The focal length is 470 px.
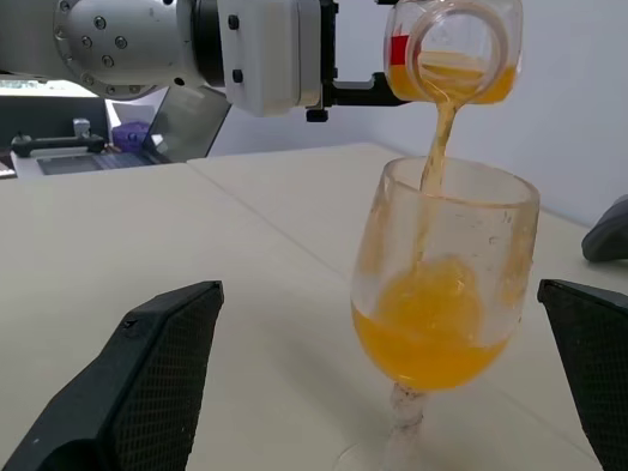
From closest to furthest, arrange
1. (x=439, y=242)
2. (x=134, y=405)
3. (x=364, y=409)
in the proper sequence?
(x=134, y=405)
(x=439, y=242)
(x=364, y=409)

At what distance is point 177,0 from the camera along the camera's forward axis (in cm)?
22.2

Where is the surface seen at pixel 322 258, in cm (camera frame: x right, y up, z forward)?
(0.9, -2.3, 47.4)

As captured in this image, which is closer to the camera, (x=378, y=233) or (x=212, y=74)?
(x=378, y=233)

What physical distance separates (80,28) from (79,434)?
225mm

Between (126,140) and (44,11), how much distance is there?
100.2 centimetres

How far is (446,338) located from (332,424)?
13.6 centimetres

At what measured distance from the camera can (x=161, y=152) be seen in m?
1.129

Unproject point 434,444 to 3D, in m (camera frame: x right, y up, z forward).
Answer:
(0.070, -0.121, 0.267)

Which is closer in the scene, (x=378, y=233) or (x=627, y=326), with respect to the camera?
(x=627, y=326)

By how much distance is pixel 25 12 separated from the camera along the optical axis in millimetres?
229

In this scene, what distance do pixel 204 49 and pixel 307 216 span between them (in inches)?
13.55

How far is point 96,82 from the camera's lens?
0.245m

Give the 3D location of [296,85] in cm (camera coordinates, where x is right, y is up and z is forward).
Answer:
(-0.8, 6.8, 21.7)

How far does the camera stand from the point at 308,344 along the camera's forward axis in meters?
0.343

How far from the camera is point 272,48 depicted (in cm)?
20.4

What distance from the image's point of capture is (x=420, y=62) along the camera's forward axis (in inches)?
7.07

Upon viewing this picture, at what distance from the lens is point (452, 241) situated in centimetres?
16.1

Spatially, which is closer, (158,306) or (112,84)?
(158,306)

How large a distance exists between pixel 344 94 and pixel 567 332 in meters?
0.175

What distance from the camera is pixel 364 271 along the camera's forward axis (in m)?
0.185

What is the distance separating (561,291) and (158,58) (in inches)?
8.27

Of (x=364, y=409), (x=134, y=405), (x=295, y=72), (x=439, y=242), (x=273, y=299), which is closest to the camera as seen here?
(x=134, y=405)
